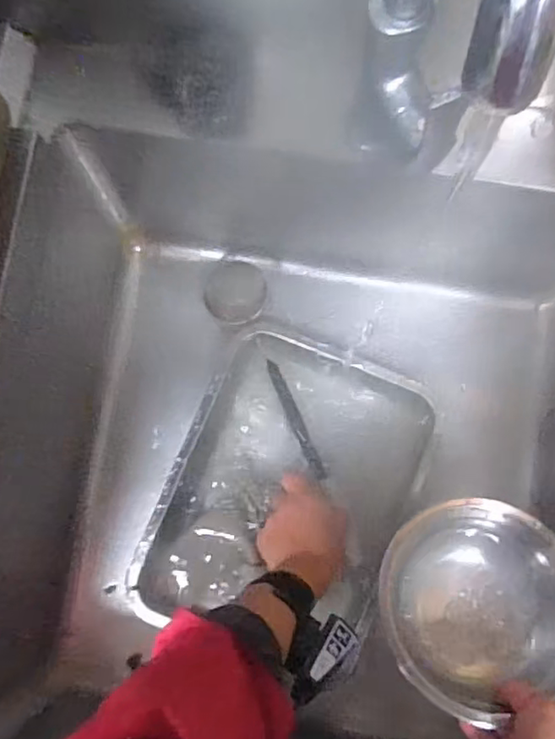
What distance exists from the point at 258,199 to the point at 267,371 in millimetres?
209

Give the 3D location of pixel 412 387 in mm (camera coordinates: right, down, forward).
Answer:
(151, 20, 692)

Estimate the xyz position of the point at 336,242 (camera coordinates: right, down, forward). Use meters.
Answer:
(0.073, -0.153, 0.768)

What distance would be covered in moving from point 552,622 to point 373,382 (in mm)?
299

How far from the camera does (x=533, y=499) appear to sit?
685 mm

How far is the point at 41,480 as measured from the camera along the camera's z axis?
23.27 inches

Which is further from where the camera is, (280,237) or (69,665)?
(280,237)

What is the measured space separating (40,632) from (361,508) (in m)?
0.353

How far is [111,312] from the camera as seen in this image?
72.2 centimetres

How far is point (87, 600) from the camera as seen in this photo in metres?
0.676

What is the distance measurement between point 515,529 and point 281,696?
0.794 feet

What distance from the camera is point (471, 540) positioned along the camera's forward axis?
0.529m

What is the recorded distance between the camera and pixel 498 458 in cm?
70.3

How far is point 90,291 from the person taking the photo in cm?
66.8

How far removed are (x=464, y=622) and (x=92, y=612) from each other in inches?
15.75

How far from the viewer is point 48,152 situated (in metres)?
0.521

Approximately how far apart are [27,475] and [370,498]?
0.353 m

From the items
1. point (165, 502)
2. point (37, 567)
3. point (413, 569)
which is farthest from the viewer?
point (165, 502)

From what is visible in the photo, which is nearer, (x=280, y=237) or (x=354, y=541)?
(x=354, y=541)

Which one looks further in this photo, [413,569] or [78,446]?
[78,446]

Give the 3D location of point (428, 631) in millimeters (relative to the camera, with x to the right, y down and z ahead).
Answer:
(131, 226, 523)

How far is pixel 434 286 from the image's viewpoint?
2.428ft

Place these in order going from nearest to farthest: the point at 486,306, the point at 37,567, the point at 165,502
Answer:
the point at 37,567 < the point at 165,502 < the point at 486,306
